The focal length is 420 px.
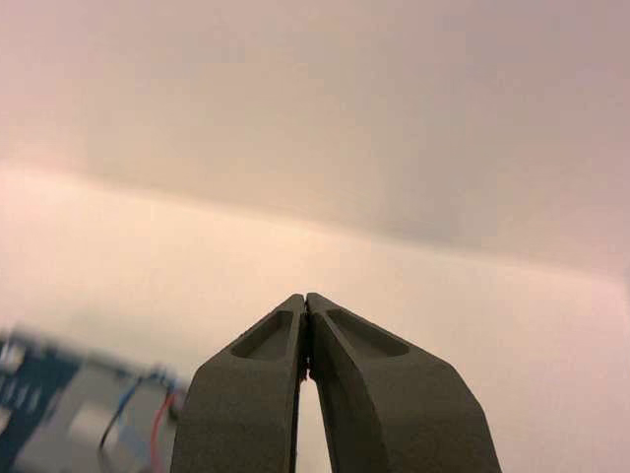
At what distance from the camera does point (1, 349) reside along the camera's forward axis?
403 millimetres

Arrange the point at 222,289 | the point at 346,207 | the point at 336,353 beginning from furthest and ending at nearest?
1. the point at 346,207
2. the point at 222,289
3. the point at 336,353

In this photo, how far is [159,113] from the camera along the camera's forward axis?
609 millimetres

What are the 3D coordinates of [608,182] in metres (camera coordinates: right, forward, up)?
(0.348, 0.523, 0.064)

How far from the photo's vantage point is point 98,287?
570 mm

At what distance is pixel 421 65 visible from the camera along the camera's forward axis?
0.482m

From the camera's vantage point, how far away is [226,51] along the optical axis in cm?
52.2

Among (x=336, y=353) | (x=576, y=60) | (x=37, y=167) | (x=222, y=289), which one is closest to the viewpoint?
(x=336, y=353)

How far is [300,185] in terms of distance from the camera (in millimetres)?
632

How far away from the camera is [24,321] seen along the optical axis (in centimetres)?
52.3

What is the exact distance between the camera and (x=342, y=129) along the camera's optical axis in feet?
1.825

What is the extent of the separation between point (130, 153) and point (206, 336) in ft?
1.151

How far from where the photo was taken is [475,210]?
1.928 ft

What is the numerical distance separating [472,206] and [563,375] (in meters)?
0.230

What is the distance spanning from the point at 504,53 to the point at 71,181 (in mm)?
722

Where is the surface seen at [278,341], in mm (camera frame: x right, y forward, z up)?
(-9, 97, -24)

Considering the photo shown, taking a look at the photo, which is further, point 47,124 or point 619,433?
point 47,124

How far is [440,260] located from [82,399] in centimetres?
49.2

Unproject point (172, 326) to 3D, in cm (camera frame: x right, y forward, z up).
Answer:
(-18.5, 53.0, -11.7)

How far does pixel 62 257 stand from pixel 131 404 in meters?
0.342

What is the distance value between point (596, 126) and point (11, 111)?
0.868 m

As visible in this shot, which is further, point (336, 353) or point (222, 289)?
point (222, 289)
